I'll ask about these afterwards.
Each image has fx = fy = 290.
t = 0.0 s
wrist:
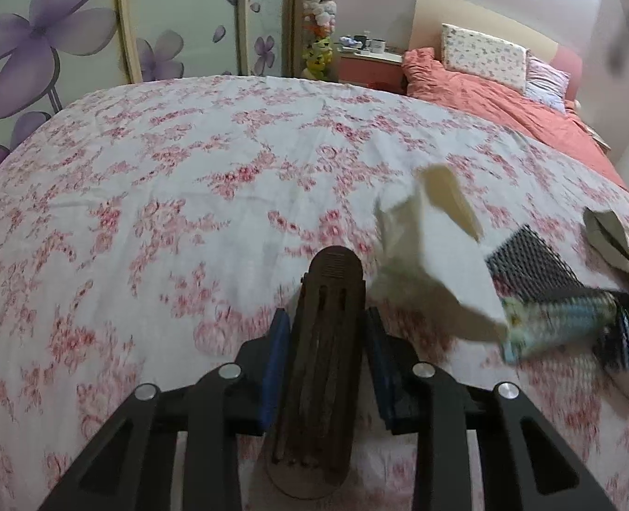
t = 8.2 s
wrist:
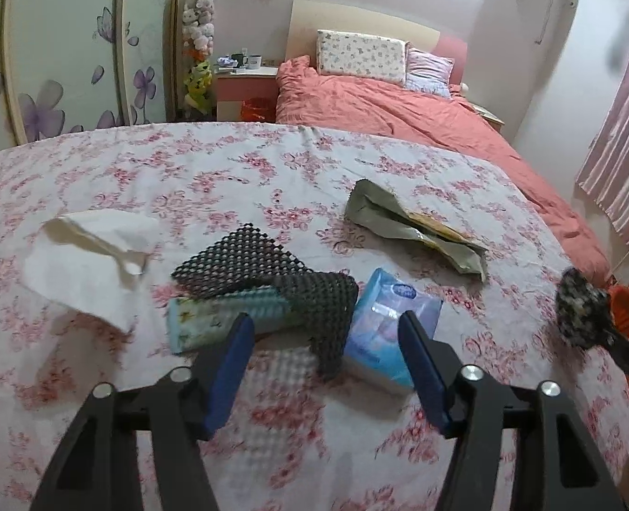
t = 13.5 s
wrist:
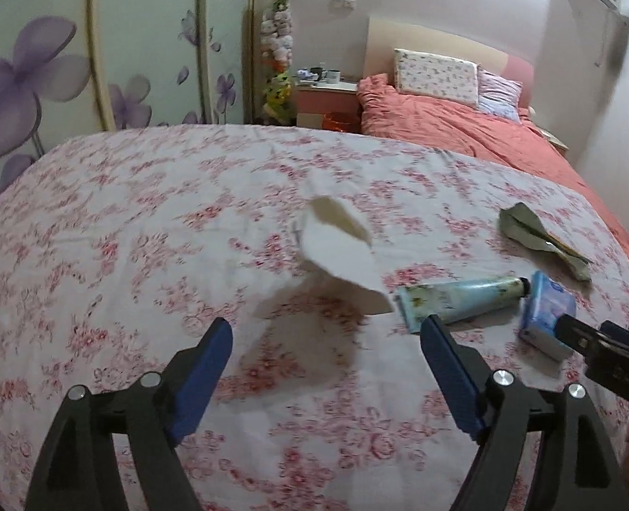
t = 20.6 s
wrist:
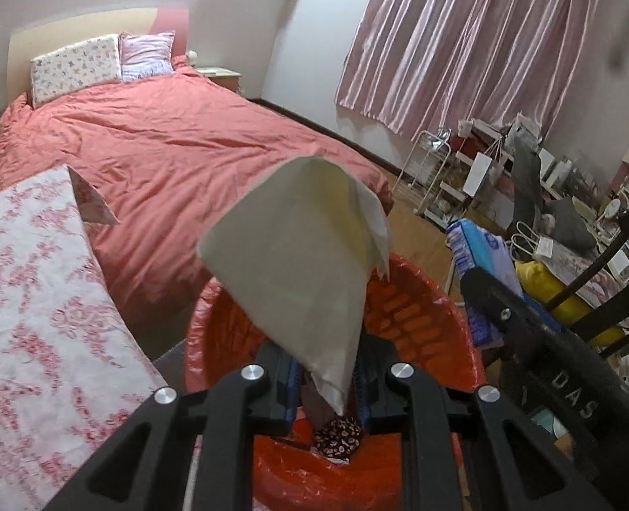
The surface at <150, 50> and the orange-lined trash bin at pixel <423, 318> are 2245mm apart.
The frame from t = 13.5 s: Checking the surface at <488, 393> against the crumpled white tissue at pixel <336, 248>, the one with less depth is the surface at <488, 393>.
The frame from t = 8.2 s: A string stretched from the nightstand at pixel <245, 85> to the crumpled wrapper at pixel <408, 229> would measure 1819mm.
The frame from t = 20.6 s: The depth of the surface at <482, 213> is 1576mm.
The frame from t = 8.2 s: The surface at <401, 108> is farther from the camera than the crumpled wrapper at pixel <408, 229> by 1148mm.
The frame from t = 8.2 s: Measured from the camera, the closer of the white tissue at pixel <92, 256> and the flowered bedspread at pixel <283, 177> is the white tissue.
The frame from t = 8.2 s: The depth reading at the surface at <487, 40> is 1620mm.
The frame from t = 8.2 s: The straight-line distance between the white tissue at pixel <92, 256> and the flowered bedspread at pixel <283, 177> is 198mm.
